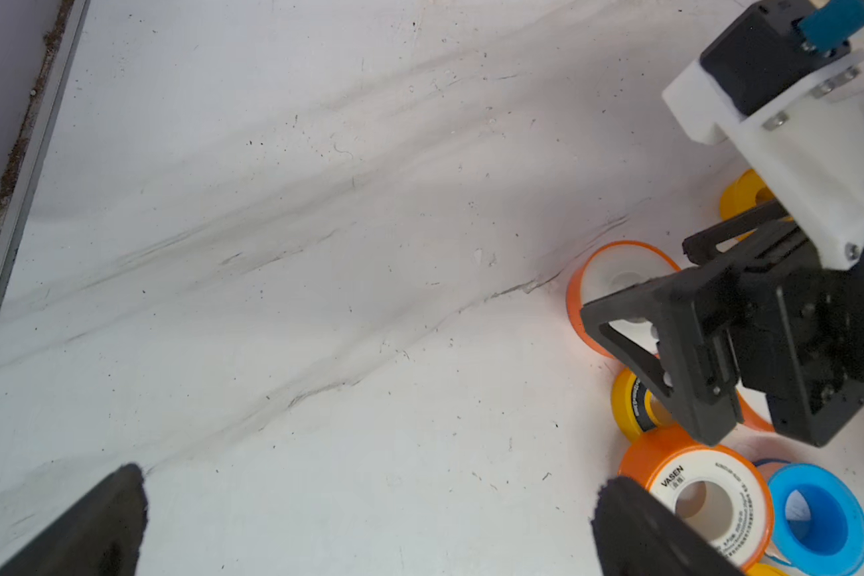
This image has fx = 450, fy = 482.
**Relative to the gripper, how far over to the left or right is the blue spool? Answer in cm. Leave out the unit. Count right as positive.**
24.4

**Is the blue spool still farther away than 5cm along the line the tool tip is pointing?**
Yes.

